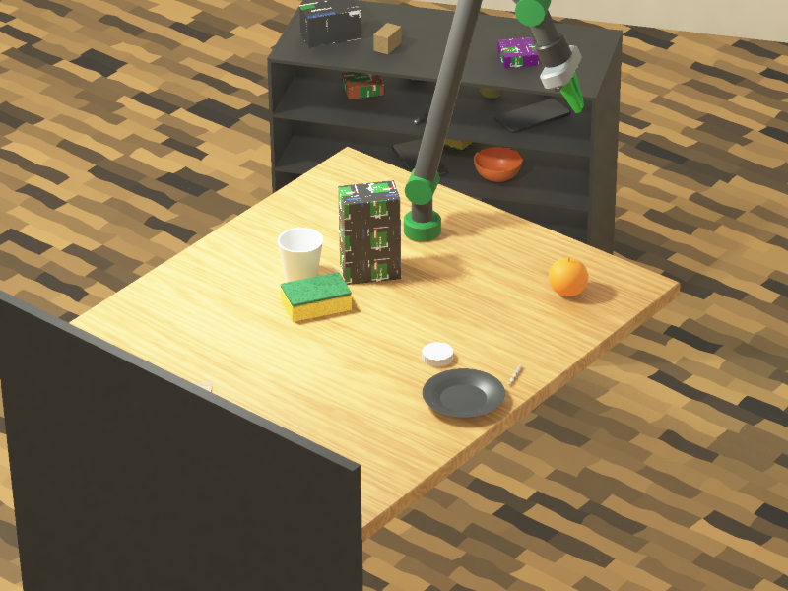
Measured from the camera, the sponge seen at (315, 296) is 486 centimetres away.
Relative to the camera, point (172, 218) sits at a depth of 684 centimetres.
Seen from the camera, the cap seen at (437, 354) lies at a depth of 475 centimetres.
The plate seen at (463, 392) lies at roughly 468 centimetres from the camera.
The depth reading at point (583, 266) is 490 centimetres.
